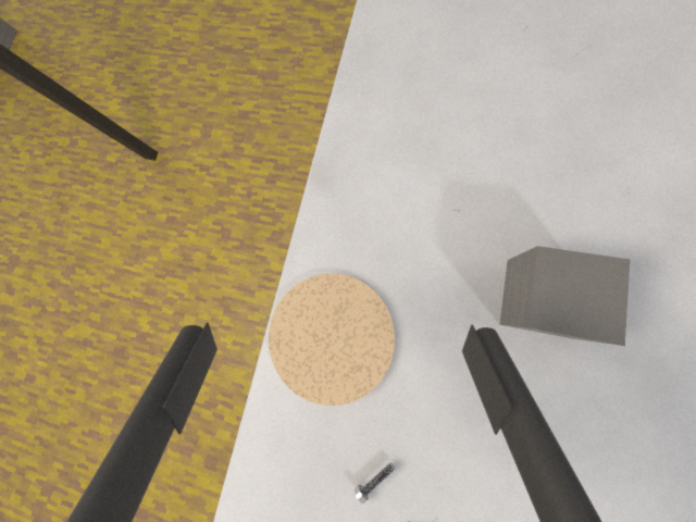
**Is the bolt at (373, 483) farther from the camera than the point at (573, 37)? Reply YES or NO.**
NO

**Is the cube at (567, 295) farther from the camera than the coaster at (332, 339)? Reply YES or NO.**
NO

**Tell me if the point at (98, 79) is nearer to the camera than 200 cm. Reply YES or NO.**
YES

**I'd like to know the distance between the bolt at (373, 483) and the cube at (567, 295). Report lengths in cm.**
Close to 16.0 cm.

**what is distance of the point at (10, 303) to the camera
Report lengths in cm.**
I'd say 121.6 cm.

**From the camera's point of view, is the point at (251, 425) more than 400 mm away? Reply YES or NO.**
NO

